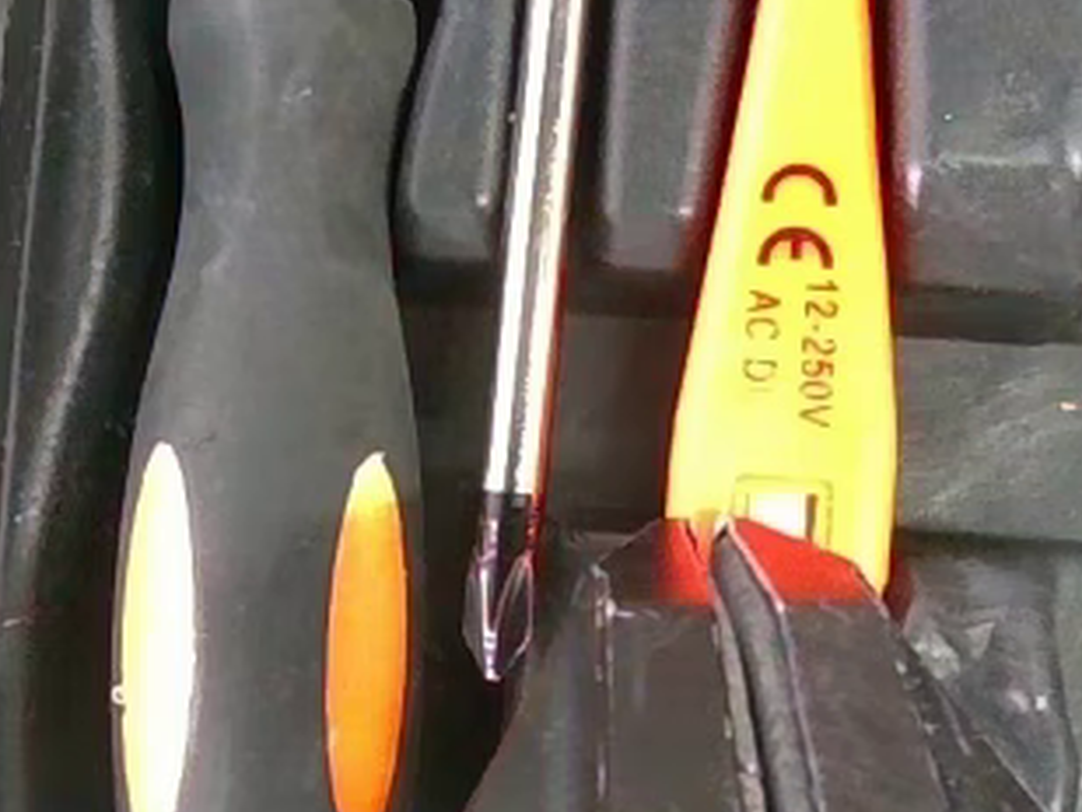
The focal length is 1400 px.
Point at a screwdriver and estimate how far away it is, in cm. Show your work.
Pixel: (271, 554)
Endpoints: (158, 330), (402, 344)
Size in pixels = √((402 - 158)² + (344 - 330)²) = 244 px
Real size ≈ 1.8 cm
Depth = focal length × real size / size in pixels = 1400 × 1.8 / 244 = 10.3 cm
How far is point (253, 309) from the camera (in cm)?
10.0
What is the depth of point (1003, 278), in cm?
10.3
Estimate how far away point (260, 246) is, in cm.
10.1
